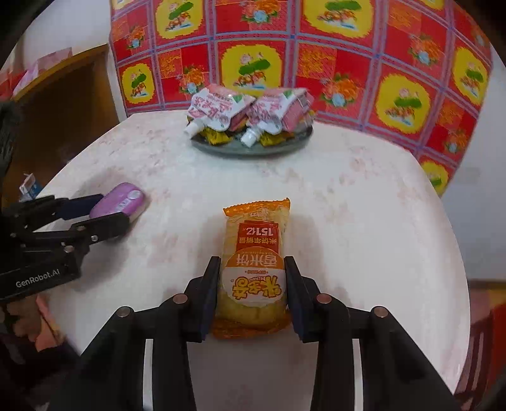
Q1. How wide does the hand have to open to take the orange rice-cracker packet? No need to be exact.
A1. Edge to edge, the orange rice-cracker packet spans 3 centimeters.

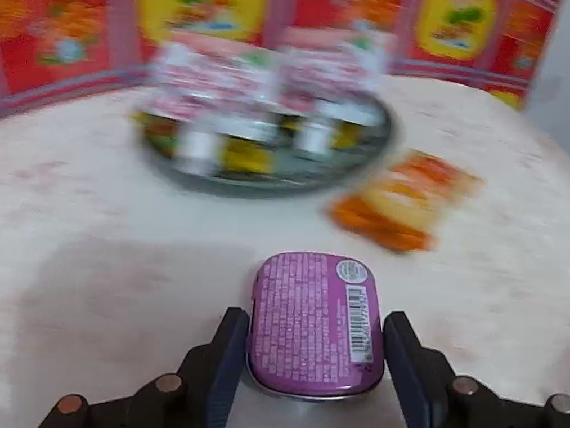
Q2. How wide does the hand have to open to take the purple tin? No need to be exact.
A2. Edge to edge, the purple tin spans 5 centimeters.

